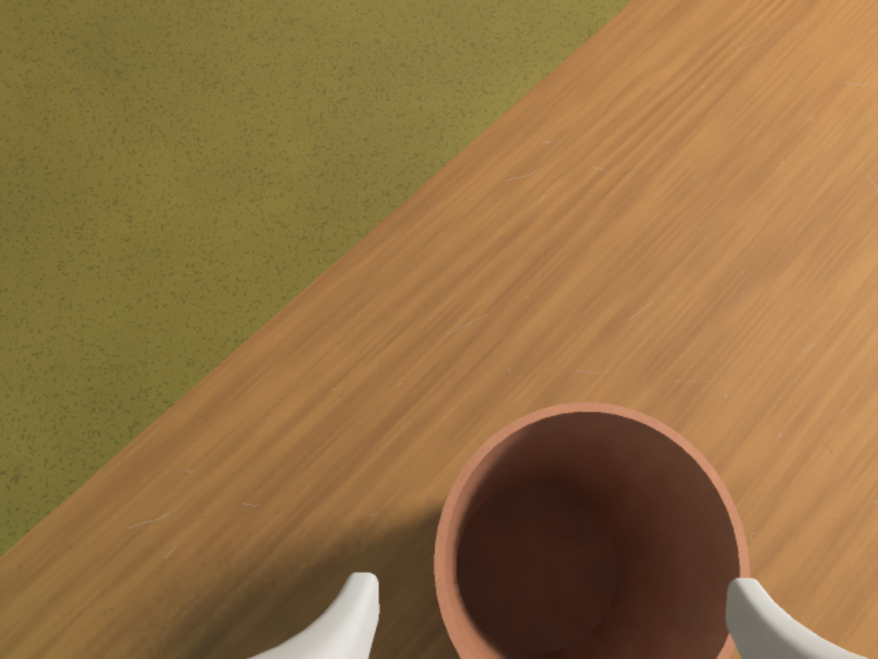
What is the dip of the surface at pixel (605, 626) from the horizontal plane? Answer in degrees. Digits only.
85
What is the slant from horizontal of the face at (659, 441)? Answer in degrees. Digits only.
86
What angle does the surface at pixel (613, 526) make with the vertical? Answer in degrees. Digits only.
5
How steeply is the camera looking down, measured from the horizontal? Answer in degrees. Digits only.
72
